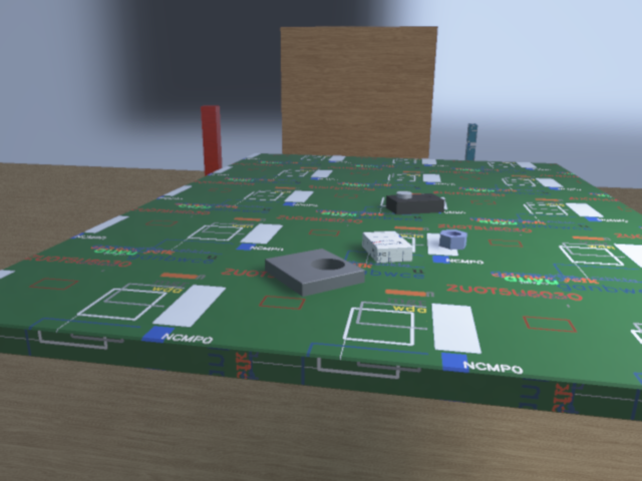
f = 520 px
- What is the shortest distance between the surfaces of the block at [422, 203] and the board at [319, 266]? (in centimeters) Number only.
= 25
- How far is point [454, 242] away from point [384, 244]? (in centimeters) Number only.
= 10
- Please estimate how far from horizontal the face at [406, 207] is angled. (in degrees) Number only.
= 90
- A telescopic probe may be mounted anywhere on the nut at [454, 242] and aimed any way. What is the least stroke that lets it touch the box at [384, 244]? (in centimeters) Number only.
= 6
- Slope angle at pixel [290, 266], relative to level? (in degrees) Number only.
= 0
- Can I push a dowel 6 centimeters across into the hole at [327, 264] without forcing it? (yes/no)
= No
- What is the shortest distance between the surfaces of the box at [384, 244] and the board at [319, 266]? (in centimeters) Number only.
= 5
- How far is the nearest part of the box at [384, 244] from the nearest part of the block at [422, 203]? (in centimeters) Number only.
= 16
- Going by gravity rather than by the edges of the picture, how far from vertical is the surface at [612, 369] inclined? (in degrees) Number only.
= 90
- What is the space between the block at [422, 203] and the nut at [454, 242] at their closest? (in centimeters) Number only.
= 15
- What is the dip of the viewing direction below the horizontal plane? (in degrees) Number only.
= 17
